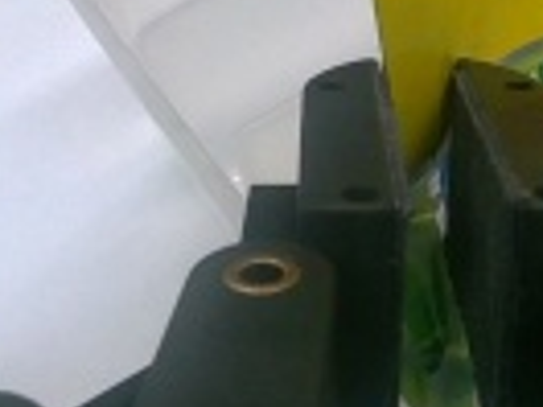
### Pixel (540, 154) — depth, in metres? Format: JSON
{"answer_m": 0.085}

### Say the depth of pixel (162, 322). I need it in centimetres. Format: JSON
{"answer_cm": 23.9}

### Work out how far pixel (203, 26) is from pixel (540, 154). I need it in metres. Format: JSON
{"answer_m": 0.168}

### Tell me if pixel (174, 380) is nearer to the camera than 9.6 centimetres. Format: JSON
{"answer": true}

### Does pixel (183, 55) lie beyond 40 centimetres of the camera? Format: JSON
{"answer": false}

